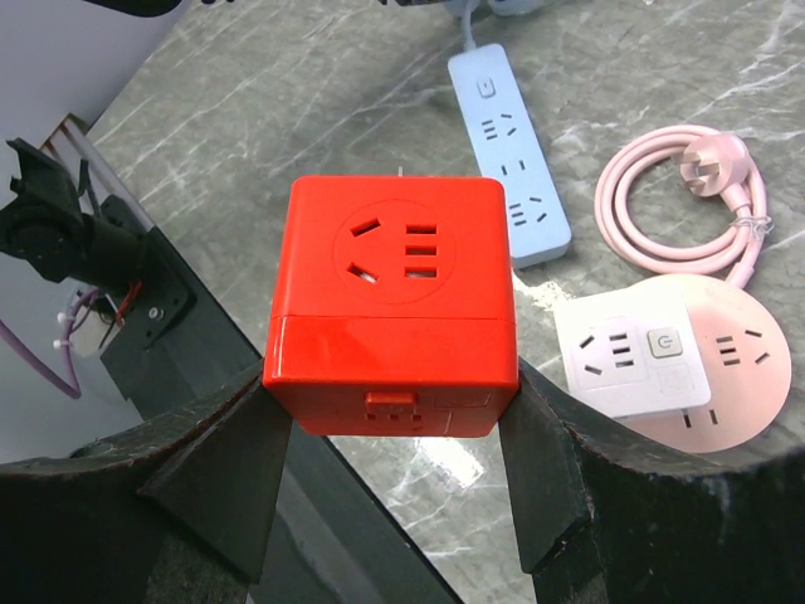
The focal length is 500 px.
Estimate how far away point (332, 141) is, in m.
0.457
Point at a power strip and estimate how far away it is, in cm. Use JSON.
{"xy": [510, 157], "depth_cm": 34.9}
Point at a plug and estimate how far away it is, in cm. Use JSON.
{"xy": [717, 162], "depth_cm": 29.2}
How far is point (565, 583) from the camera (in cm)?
8.1
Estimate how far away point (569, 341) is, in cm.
23.9
